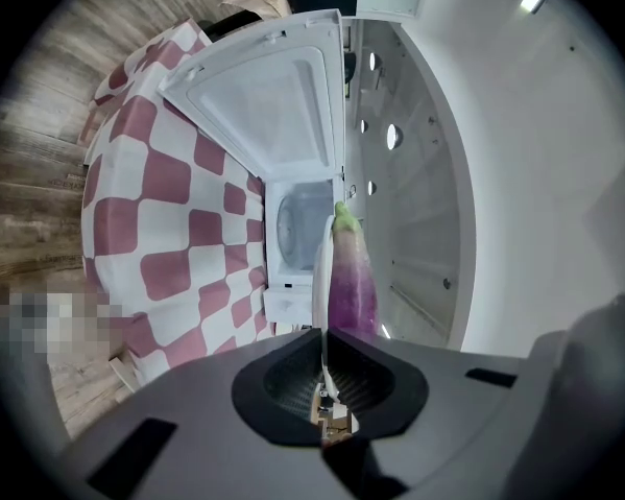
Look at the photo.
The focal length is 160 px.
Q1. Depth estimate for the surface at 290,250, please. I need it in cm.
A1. Roughly 60.2 centimeters from the viewpoint.

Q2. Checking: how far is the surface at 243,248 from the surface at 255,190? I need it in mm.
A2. Close to 178 millimeters.

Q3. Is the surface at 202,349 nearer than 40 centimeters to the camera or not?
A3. Yes.

